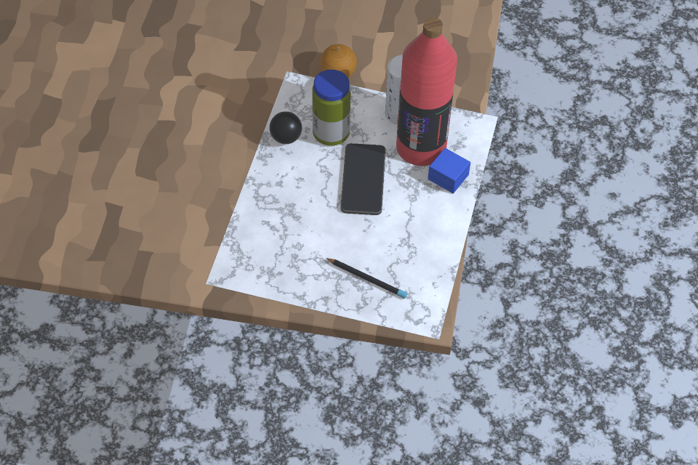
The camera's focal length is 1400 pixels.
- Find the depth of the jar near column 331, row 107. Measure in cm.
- It's about 233 centimetres away.
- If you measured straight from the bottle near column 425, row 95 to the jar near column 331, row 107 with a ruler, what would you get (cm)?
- Around 18 centimetres, point to point.
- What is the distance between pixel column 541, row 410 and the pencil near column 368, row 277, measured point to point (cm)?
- 75 centimetres or so.
